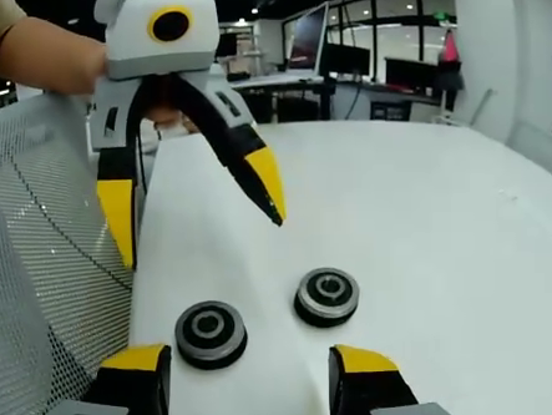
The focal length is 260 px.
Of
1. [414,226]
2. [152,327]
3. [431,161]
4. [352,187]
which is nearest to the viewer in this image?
[152,327]

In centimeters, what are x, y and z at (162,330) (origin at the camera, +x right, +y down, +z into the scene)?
(-7.4, 8.3, 15.1)

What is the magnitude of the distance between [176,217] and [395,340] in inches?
9.33

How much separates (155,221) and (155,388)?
225mm

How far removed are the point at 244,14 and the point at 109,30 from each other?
4.724m

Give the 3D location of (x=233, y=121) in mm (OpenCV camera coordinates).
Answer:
(-26, -56, 162)

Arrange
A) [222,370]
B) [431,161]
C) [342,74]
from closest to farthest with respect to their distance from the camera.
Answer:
[222,370] < [431,161] < [342,74]

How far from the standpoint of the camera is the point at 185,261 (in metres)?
0.211

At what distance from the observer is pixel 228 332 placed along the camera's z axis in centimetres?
13.7

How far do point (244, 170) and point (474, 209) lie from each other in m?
0.326

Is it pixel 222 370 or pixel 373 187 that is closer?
pixel 222 370

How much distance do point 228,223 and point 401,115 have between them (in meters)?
2.114

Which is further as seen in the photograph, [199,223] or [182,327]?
[199,223]

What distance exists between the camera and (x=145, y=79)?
14.9cm

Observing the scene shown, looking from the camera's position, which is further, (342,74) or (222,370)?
(342,74)

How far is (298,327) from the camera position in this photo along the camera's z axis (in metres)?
0.160

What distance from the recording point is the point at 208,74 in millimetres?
168

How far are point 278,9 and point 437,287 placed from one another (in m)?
4.756

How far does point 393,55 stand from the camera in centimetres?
286.2

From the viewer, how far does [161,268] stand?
0.662ft

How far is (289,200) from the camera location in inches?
11.93

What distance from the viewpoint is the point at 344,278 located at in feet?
0.569

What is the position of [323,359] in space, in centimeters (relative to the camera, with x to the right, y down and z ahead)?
(3.0, 9.1, 13.9)
